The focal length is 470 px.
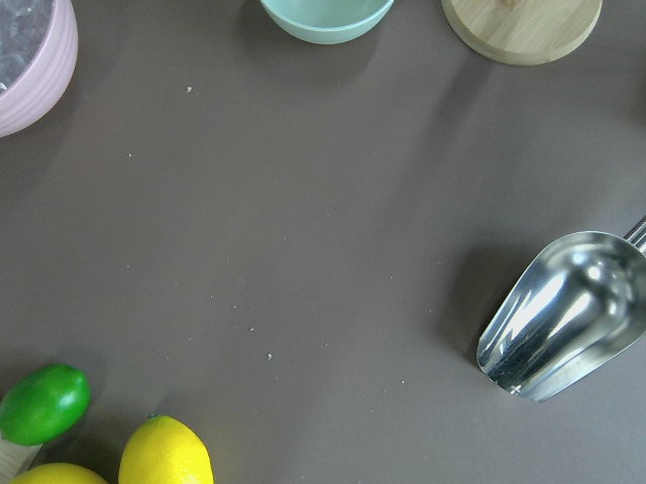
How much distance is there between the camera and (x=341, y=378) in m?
0.391

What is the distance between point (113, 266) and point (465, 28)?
38.5cm

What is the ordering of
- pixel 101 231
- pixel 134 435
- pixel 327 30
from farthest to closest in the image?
pixel 101 231, pixel 327 30, pixel 134 435

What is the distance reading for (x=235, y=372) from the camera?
0.394 m

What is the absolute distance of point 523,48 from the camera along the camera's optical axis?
425 mm

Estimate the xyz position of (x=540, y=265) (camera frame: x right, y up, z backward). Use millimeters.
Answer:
(170, -20, -367)

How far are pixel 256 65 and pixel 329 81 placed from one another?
70 mm

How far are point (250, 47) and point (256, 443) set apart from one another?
0.355 m

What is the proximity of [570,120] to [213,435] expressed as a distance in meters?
0.417

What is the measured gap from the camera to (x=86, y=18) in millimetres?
452

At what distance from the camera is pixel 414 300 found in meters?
0.400

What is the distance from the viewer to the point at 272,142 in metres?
0.426

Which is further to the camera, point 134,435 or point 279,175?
point 279,175

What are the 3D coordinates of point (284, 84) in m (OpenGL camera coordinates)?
(-0.037, 0.146, -0.436)

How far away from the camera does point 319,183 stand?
1.375 feet

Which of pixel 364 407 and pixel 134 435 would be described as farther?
pixel 364 407

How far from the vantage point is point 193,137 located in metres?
0.429

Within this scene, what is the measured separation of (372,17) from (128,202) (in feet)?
0.869

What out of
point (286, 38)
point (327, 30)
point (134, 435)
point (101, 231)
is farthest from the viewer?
point (286, 38)

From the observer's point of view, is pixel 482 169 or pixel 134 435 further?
pixel 482 169

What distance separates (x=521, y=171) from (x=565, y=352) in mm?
158

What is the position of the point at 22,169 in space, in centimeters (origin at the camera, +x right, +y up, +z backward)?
(-27.7, 6.5, -42.7)

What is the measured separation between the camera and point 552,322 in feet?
1.228
